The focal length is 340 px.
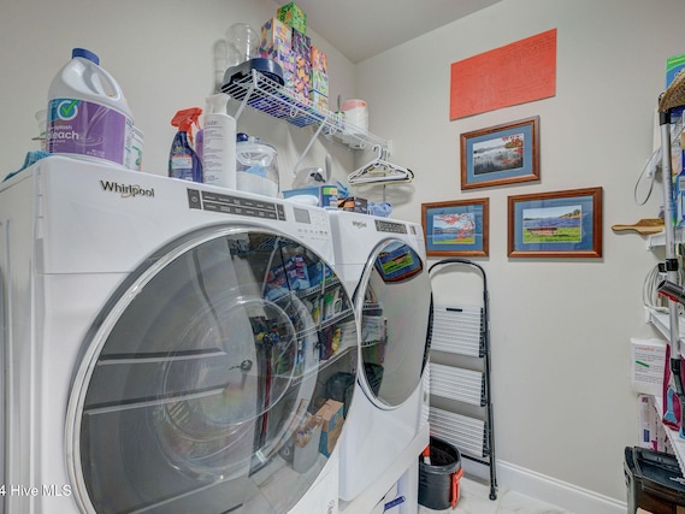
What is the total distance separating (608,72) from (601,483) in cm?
191

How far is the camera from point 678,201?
3.44 feet

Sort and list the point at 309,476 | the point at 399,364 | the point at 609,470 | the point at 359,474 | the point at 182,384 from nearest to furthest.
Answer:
the point at 182,384, the point at 309,476, the point at 359,474, the point at 399,364, the point at 609,470

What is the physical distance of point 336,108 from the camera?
2.28 metres

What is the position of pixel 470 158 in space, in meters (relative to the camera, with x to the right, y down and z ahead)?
(0.73, -0.57, 1.93)

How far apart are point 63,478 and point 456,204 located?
6.35ft

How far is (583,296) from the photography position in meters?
1.62

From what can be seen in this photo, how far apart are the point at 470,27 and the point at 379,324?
1.85 metres

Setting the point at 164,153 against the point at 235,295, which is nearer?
the point at 235,295

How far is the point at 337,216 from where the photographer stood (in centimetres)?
106

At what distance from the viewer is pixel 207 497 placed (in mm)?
695

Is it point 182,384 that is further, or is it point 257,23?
point 257,23

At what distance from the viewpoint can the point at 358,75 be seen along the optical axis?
7.98 ft

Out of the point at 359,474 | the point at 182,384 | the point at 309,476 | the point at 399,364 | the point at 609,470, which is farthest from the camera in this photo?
the point at 609,470

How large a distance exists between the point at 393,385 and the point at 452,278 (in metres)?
0.97

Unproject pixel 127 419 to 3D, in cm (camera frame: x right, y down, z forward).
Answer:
(-36, 27, 57)

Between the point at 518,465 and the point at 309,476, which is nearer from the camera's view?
the point at 309,476

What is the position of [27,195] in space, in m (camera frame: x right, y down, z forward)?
(-0.50, -0.10, 0.54)

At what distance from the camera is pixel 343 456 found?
101cm

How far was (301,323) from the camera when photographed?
88 centimetres

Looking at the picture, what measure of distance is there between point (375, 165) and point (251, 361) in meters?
1.61

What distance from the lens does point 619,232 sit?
154cm

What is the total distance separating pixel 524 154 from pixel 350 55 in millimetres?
1372
